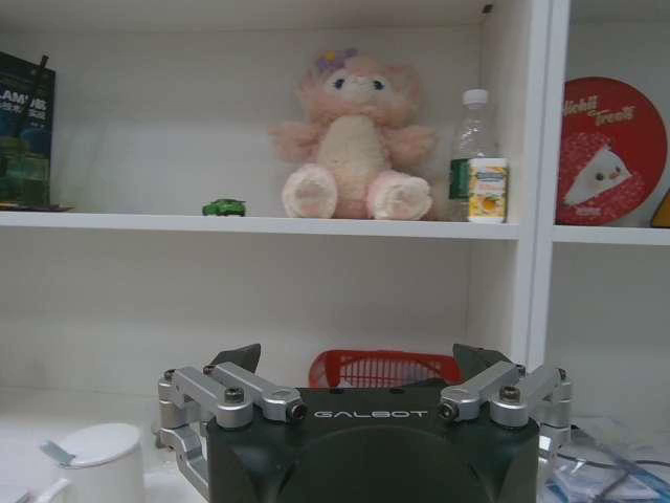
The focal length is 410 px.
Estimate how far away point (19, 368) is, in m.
0.810
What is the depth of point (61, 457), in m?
0.408
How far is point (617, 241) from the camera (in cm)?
45.7
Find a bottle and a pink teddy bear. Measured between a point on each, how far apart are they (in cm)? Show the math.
Bottle: pixel (473, 140), depth ≈ 55.4 cm
Pink teddy bear: pixel (359, 102), depth ≈ 59.2 cm
Offset in the image plane ≈ 16.6 cm
Depth offset = 59.2 − 55.4 = 3.8 cm
Total distance = √(offset in the image plane² + depth offset²) = √(16.6² + 3.8²) = 17.0 cm
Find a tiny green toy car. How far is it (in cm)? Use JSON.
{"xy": [222, 206], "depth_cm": 55.3}
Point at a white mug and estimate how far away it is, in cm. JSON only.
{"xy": [98, 471], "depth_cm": 41.9}
